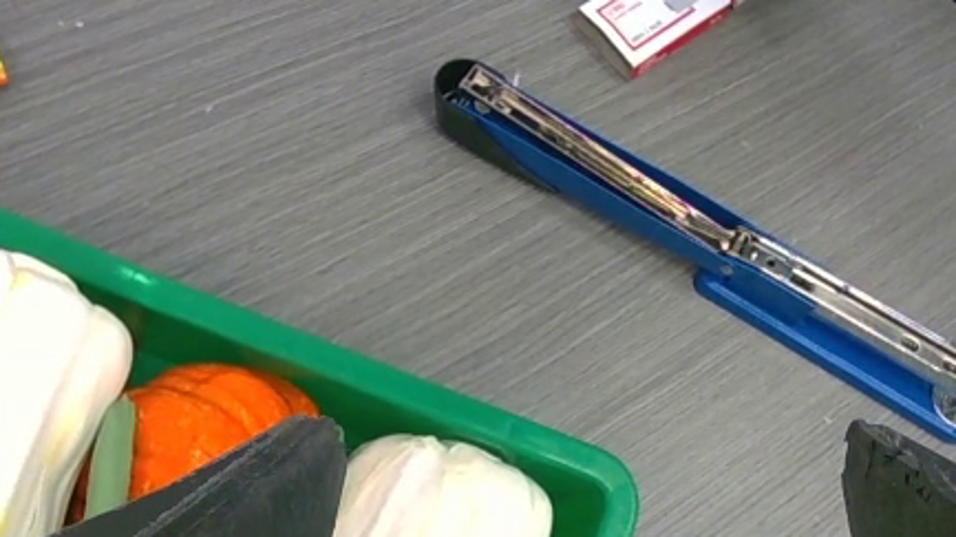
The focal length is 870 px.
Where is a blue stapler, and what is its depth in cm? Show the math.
Location: (762, 281)
Endpoints: (696, 281), (736, 213)
Apparent span = sqrt((736 - 696)**2 + (281 - 213)**2) = 79 px
True span ~ 3.5 cm
Distance from the camera = focal length * true span / apparent span = 870 * 3.5 / 79 = 38.5 cm
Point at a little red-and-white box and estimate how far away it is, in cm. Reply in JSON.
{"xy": [654, 12], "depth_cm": 40.8}
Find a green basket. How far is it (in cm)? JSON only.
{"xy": [182, 325], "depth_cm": 26.7}
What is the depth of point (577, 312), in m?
0.367
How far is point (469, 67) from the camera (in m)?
0.354
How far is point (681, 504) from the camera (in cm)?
35.4
